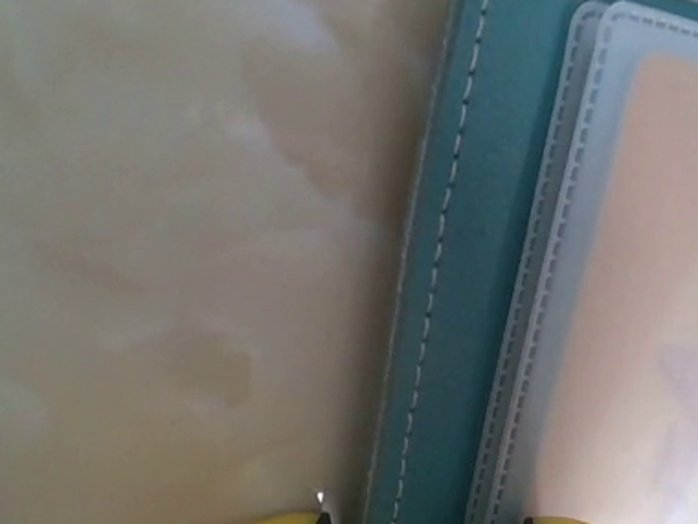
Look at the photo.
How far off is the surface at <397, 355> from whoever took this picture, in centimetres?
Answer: About 8.2 centimetres.
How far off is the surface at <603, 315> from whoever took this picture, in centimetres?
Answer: About 8.5 centimetres.
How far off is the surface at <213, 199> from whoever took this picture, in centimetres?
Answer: About 7.6 centimetres.
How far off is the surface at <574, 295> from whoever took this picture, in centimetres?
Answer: About 8.3 centimetres.
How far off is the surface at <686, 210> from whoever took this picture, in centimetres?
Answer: About 8.5 centimetres.
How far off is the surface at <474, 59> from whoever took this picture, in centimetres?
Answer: About 7.2 centimetres.
